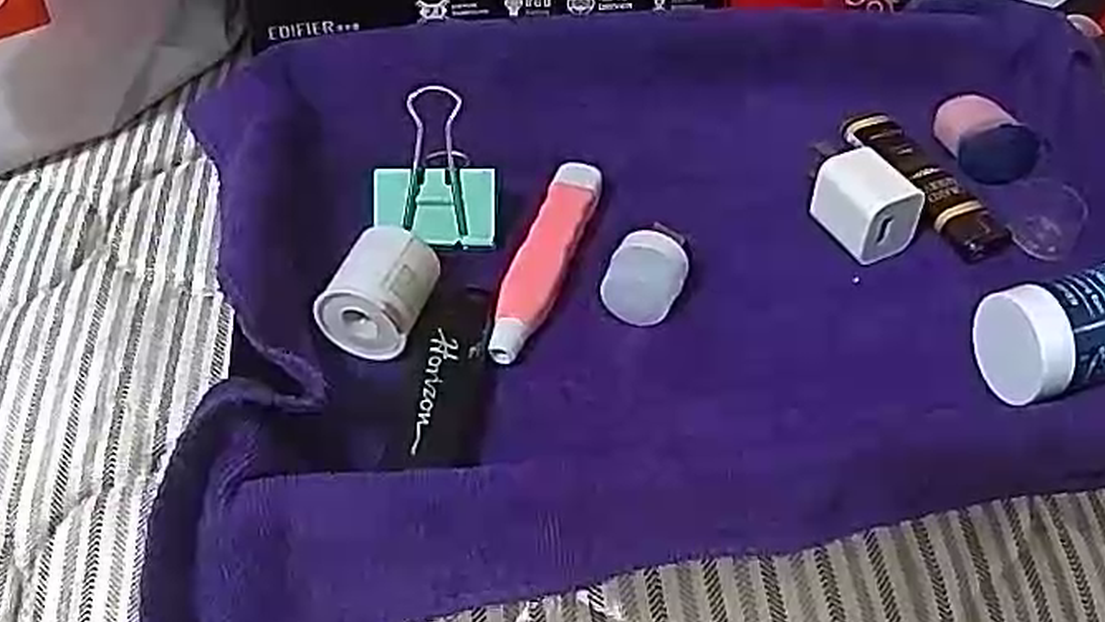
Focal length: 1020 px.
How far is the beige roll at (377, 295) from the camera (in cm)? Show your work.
Actual span ≈ 4.1 cm
Edges: (343, 351), (413, 237)
Span in the image = sqrt((413 - 343)^2 + (351 - 237)^2) = 134 px
Distance from the camera = focal length * actual span / span in the image = 1020 * 4.1 / 134 = 31.2 cm
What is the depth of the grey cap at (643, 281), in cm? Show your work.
Actual span ≈ 3.1 cm
Edges: (625, 323), (665, 232)
Span in the image = sqrt((665 - 625)^2 + (323 - 232)^2) = 99 px
Distance from the camera = focal length * actual span / span in the image = 1020 * 3.1 / 99 = 31.9 cm
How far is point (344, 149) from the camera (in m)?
0.36
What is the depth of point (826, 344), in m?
0.31
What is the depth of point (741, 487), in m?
0.25
